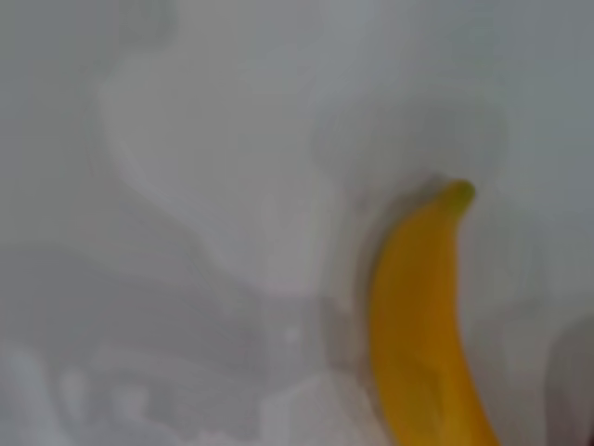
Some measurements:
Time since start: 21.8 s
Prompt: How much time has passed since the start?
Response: 21.8 s

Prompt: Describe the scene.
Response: A yellow banana with a greenish tip lies on a glossy, pale grey surface, its lower end cut off by the bottom of the photo. Soft shadows and reflections spread across the surface, and a small dark shape shows at the bottom right edge. The image is rather blurry.

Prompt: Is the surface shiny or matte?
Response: Shiny, with reflections

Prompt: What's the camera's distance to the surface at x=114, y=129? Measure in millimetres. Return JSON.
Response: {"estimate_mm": 208}

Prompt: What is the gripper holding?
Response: The gripper doesn't appear to be holding anything in view.

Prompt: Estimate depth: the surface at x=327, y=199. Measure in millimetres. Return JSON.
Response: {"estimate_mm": 253}

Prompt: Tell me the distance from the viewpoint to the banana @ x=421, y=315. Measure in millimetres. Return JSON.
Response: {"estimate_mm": 233}

